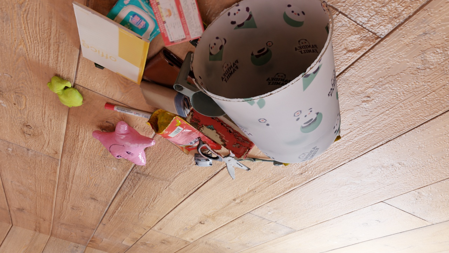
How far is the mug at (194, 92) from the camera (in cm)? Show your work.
Endpoints: (187, 52), (222, 116)
Real size ≈ 15.2 cm
Apparent size = sqrt((222 - 187)^2 + (116 - 52)^2) = 73 px
Focal length ≈ 320 px
Depth = focal length * real size / apparent size = 320 * 15.2 / 73 = 66.6 cm
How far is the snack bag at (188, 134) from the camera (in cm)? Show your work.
Endpoints: (157, 110), (216, 150)
Real size ≈ 19.9 cm
Apparent size = sqrt((216 - 157)^2 + (150 - 110)^2) = 71 px
Depth = focal length * real size / apparent size = 320 * 19.9 / 71 = 89.7 cm
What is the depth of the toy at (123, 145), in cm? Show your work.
Endpoints: (93, 131), (145, 163)
Real size ≈ 18.6 cm
Apparent size = sqrt((145 - 93)^2 + (163 - 131)^2) = 61 px
Depth = focal length * real size / apparent size = 320 * 18.6 / 61 = 97.6 cm
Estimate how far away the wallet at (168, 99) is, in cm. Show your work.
Endpoints: (140, 89), (191, 107)
Real size ≈ 12.8 cm
Apparent size = sqrt((191 - 140)^2 + (107 - 89)^2) = 54 px
Depth = focal length * real size / apparent size = 320 * 12.8 / 54 = 75.9 cm
